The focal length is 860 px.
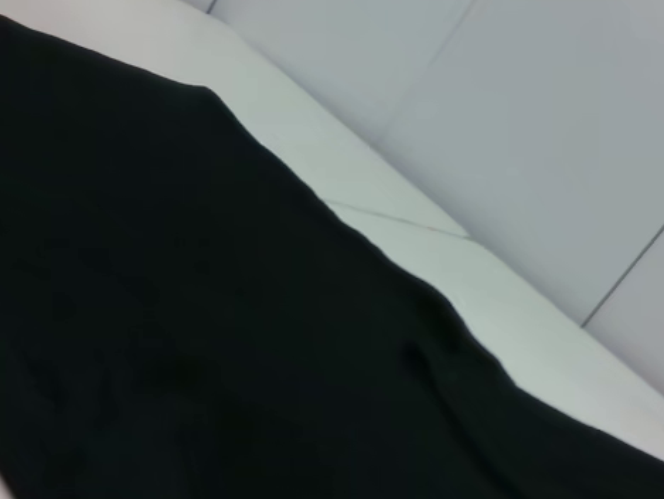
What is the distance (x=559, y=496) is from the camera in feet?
1.72

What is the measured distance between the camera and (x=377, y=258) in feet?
2.36

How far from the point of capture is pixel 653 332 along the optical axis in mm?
984

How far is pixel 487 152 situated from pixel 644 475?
1.847 feet

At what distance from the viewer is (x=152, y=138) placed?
66.8 centimetres

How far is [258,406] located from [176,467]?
0.08 m

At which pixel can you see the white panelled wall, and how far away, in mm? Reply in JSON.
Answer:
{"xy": [555, 70], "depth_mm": 1078}

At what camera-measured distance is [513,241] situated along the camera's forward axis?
1.09 metres

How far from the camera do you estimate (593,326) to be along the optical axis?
1021 mm

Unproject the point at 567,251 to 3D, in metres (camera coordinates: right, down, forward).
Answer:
(0.283, 0.002, 1.048)

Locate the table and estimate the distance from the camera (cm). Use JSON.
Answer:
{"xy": [343, 156], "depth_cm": 105.0}

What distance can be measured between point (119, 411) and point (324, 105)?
95.9 centimetres

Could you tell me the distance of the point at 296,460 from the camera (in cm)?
39.7

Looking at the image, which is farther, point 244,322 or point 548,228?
point 548,228

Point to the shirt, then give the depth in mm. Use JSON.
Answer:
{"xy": [157, 339], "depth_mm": 410}

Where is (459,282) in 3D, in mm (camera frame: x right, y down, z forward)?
(126, 33, 858)

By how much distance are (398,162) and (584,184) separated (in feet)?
0.85

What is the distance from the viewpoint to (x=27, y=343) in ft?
1.14

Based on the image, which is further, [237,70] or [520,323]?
[237,70]

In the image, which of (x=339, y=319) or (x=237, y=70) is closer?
(x=339, y=319)
